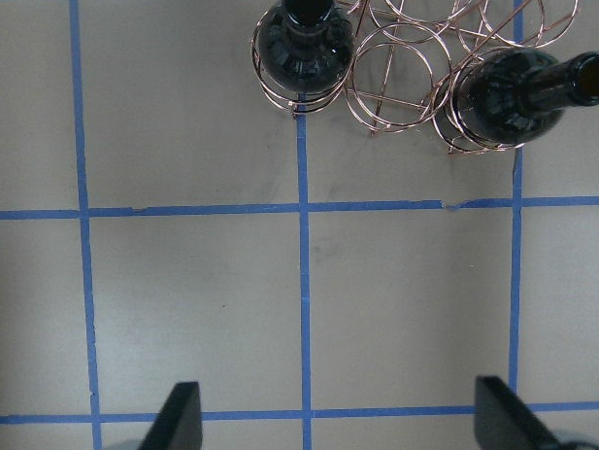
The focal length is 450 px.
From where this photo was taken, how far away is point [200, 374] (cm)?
Approx. 52 cm.

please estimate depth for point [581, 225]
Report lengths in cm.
Approx. 50 cm.

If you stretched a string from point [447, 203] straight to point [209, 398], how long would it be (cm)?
Approx. 35 cm.

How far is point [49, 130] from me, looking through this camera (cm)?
Approx. 49 cm.

